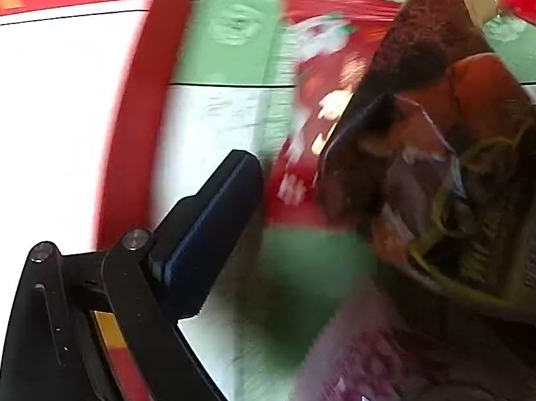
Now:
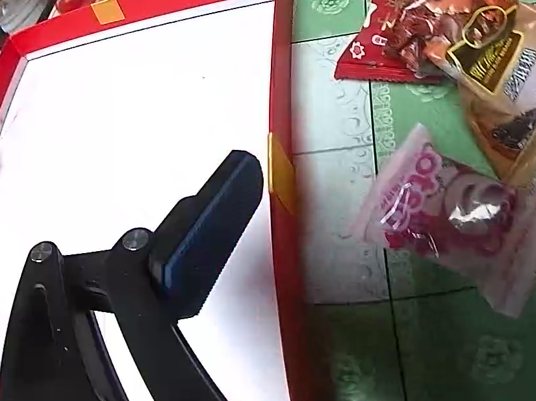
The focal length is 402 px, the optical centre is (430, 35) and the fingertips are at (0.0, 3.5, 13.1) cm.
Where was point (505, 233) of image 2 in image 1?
out of view
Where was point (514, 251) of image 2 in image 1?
out of view
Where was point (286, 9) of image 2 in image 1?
[169, 28]
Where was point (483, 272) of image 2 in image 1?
out of view
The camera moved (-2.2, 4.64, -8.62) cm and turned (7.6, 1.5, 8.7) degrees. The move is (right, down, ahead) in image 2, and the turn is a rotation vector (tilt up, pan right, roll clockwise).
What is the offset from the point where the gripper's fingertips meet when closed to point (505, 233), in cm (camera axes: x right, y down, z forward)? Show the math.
Match in image 1: out of view, so can't triangulate
Depth ~ 12.1 cm
Right of the camera ~ 2.5 cm
Down from the camera ~ 6.6 cm
Offset = (right, down, depth) - fingertips = (2.5, 6.6, 12.1) - (0.0, 3.5, 13.1) = (2.5, 3.1, -1.0) cm
Would the fingertips close on that exact spot? no
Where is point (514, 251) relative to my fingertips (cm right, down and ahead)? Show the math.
Match in image 1: out of view, so can't triangulate
Depth ~ 12.0 cm
Right of the camera ~ 2.8 cm
Down from the camera ~ 7.3 cm
Offset = (right, down, depth) - fingertips = (2.8, 7.3, 12.0) - (0.0, 3.5, 13.1) = (2.8, 3.8, -1.1) cm
Would the fingertips close on that exact spot? no
